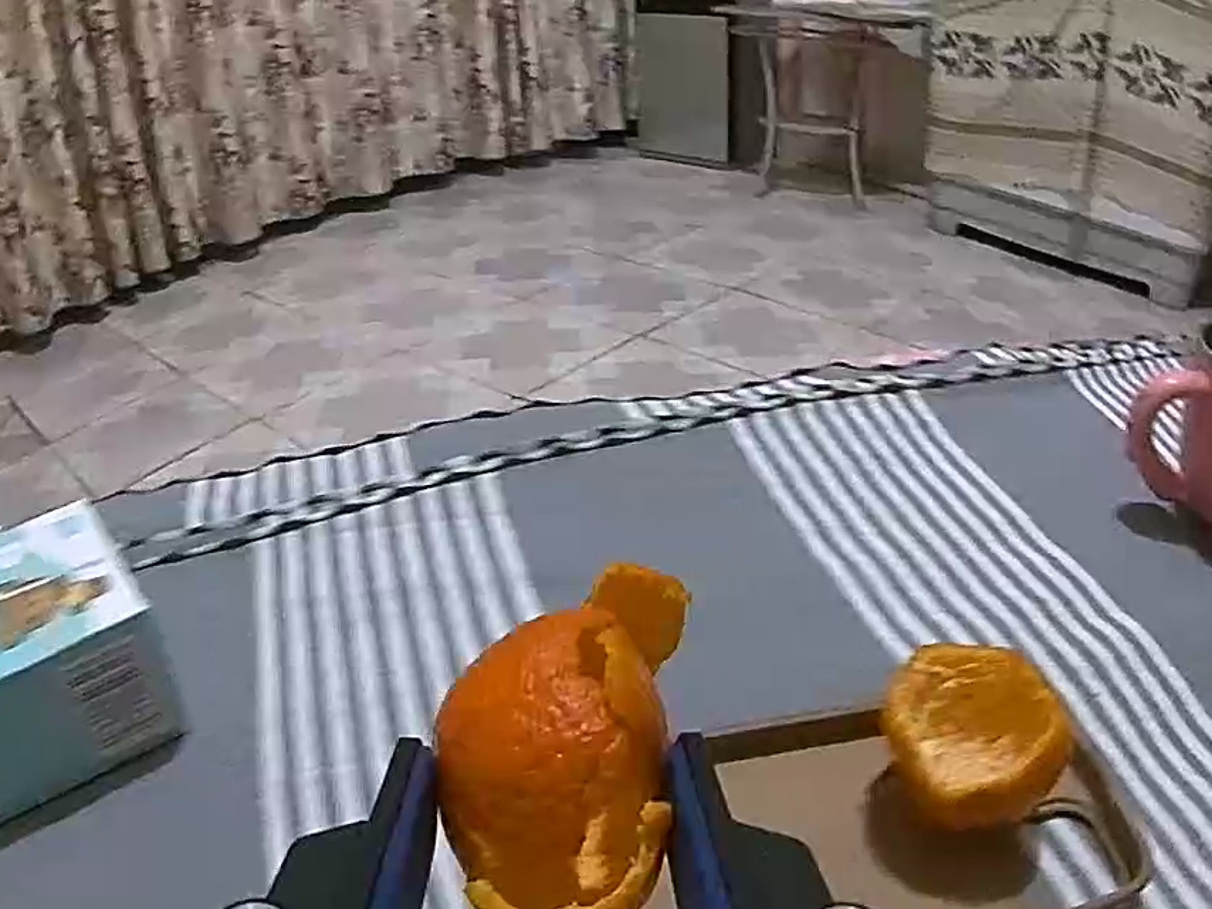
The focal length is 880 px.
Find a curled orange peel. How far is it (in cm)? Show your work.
Position in the image: (554, 766)
Opposite edges: (433, 744), (664, 760)
Span in the image = √((664 - 433)² + (760 - 744)²) = 232 px
Real span ≈ 3.1 cm
Depth = focal length × real span / span in the image = 880 × 3.1 / 232 = 11.8 cm
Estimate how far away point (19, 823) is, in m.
0.20
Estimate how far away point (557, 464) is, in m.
0.32
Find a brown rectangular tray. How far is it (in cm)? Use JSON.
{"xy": [1100, 850], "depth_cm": 17.4}
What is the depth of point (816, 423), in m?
0.32
